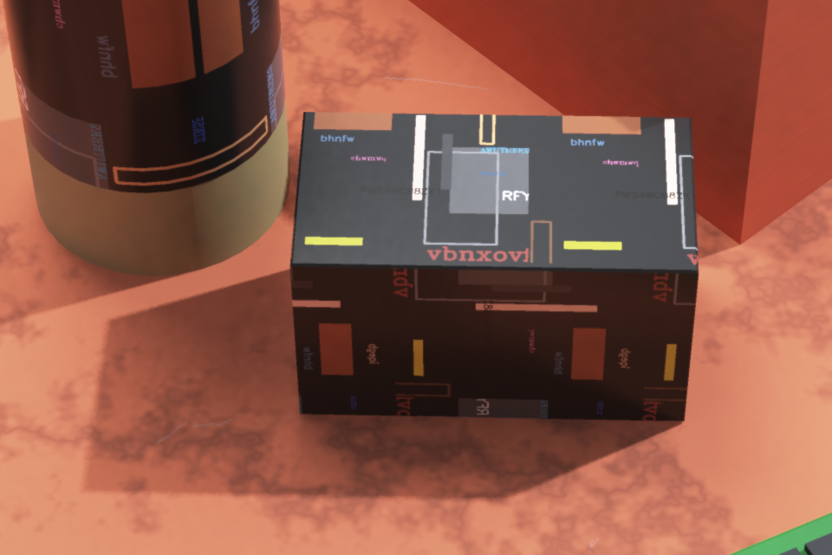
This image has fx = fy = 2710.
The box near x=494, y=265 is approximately 0.122 m in width.
